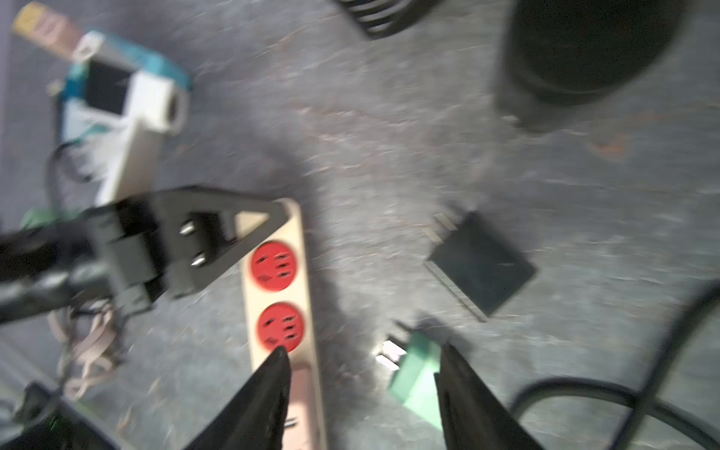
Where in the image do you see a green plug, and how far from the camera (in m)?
(417, 374), 0.172 m

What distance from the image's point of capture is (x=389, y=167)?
0.675ft

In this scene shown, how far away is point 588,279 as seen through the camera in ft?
0.548

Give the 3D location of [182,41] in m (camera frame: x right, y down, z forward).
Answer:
(-0.194, -0.181, 0.274)

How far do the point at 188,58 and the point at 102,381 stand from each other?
1.280 ft

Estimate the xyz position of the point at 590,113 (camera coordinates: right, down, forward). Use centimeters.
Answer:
(15.0, -6.5, 16.4)

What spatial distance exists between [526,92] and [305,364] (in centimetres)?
22.1

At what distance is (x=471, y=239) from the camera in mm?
161

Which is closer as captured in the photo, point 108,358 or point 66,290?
point 66,290

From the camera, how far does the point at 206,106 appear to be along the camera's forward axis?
265 mm

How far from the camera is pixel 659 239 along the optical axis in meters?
0.156

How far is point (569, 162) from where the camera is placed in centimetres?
16.8

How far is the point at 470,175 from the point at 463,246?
0.055 m

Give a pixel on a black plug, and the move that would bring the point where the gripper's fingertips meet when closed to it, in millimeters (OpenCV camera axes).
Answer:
(483, 264), offset (77, -25, 64)

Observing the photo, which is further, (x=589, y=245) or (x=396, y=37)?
(x=396, y=37)

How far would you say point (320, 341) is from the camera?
0.226 meters

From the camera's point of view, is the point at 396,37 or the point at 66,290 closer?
the point at 66,290

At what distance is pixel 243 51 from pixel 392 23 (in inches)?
6.37

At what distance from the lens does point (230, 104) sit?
255 mm
